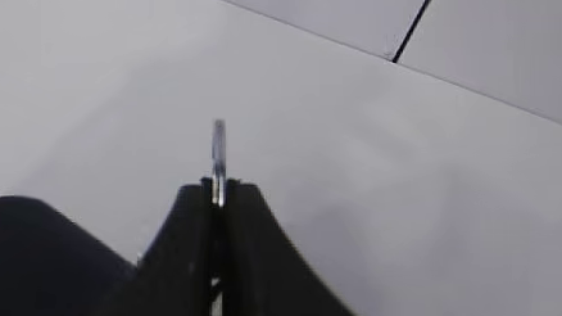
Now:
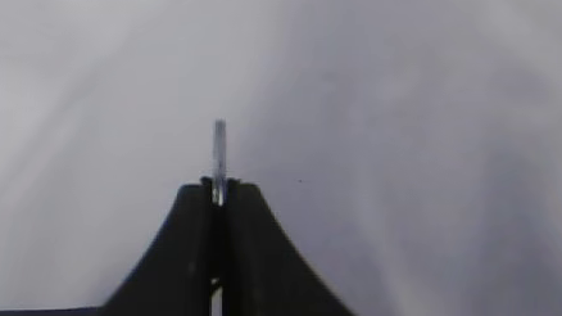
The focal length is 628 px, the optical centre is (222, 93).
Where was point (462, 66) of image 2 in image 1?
[396, 199]
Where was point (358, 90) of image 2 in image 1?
[316, 192]
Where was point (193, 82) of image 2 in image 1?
[188, 143]
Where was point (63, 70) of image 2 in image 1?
[82, 97]
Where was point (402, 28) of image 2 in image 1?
[359, 157]
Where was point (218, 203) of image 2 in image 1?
on the gripper
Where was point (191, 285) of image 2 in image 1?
on the gripper
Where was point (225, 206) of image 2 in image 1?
on the gripper
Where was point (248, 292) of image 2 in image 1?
on the gripper
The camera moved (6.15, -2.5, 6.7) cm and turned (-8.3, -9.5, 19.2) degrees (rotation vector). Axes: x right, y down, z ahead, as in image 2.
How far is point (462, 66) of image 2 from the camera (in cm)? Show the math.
Same point in image 1: (396, 199)
Lens distortion: small
Corrected for the turn = (396, 199) rotated by (8.3, 9.5, -19.2) degrees = (523, 28)
Parallax in x = 523 - 462 = 61 px
Pixels from centre = 523 - 222 = 301 px
Depth = (focal length × move right - pixels from centre × move ahead) / parallax = (628 × 6.15 - 301 × 6.7) / 61 = (3862.2 - 2016.7) / 61 = 1845.5 / 61 = 30.3 cm
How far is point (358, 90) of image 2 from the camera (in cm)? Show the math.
Same point in image 1: (316, 192)
Lens distortion: small
Corrected for the turn = (316, 192) rotated by (8.3, 9.5, -19.2) degrees = (437, 49)
Parallax in x = 437 - 358 = 79 px
Pixels from centre = 437 - 222 = 215 px
Depth = (focal length × move right - pixels from centre × move ahead) / parallax = (628 × 6.15 - 215 × 6.7) / 79 = (3862.2 - 1440.5) / 79 = 2421.7 / 79 = 30.7 cm
